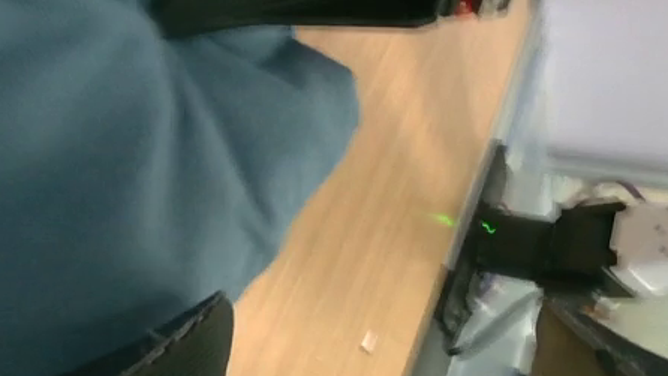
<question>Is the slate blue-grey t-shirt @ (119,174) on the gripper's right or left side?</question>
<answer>Left</answer>
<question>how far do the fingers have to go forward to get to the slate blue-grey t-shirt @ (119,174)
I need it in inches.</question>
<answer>0.8 inches</answer>
